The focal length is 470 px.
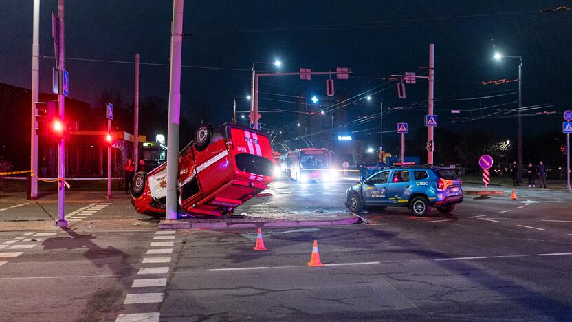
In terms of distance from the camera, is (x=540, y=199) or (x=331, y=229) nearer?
(x=331, y=229)

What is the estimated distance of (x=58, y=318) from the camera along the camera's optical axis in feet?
18.1

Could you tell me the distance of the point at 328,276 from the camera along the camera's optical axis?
25.2ft

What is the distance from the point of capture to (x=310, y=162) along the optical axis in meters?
42.4

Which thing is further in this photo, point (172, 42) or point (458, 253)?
point (172, 42)

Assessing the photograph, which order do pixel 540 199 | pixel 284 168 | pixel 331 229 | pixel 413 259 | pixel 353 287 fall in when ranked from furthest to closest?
pixel 284 168 → pixel 540 199 → pixel 331 229 → pixel 413 259 → pixel 353 287

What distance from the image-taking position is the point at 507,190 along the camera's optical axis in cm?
2923

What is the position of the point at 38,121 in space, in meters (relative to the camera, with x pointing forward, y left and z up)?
(13.30, 7.01, 1.12)

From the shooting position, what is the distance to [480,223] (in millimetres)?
14273

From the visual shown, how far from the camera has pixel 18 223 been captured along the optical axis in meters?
14.0

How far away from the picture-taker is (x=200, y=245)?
10.6 m

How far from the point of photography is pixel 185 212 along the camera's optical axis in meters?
14.4

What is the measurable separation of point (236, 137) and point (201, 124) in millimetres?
1279

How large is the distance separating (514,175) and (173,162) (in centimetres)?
2821

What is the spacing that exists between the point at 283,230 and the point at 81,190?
19634mm

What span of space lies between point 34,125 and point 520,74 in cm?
3204

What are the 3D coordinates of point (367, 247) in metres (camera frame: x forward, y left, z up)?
(10.44, -1.81, -1.92)

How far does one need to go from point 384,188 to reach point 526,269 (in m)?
9.10

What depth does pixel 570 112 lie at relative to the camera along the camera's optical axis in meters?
32.5

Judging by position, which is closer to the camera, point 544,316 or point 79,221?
point 544,316

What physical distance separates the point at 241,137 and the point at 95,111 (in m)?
55.0

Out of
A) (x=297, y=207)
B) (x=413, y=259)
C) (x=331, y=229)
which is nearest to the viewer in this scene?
(x=413, y=259)

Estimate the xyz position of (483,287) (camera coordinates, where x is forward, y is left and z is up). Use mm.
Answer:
(6930, -2920, -1864)
